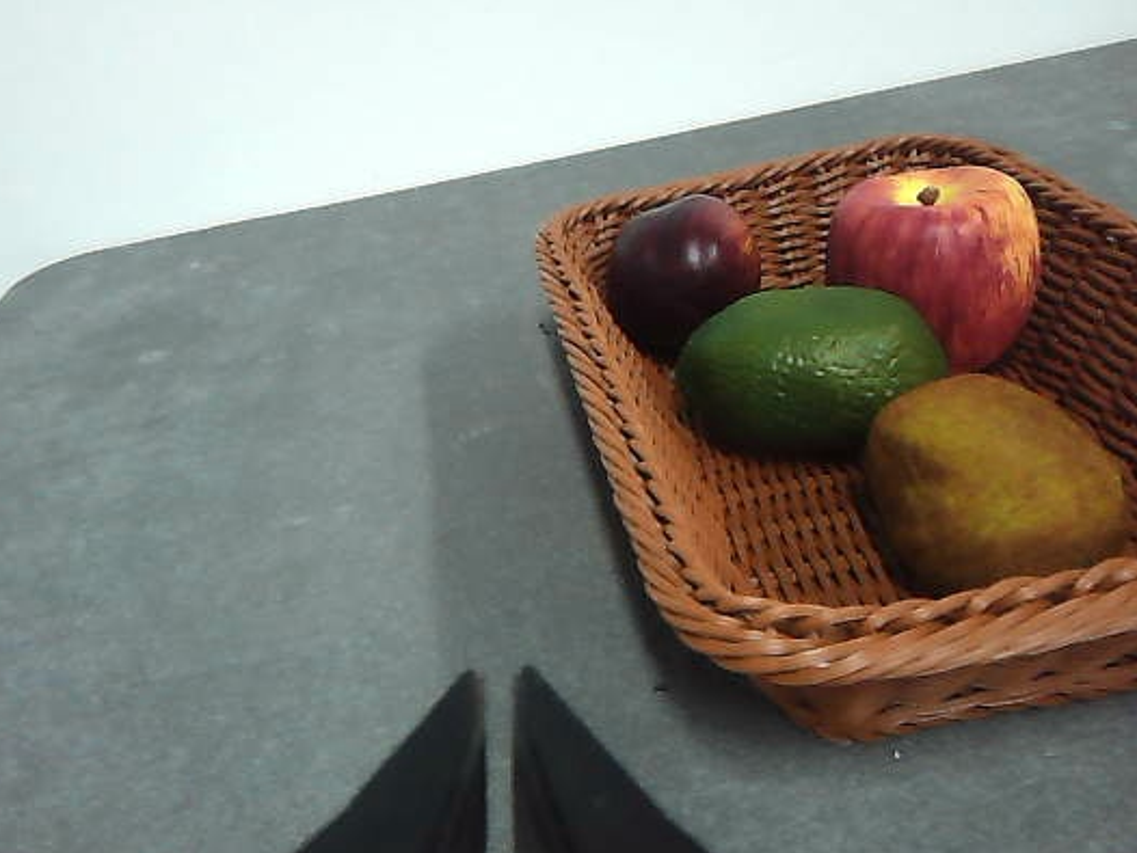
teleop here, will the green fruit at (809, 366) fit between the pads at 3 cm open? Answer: No.
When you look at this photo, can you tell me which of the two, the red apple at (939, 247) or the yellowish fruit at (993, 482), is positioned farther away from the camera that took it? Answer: The red apple.
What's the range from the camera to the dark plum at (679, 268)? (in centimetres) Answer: 37.9 cm.
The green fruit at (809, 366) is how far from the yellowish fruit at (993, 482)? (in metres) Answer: 0.075 m.
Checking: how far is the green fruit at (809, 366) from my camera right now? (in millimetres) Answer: 307 mm.
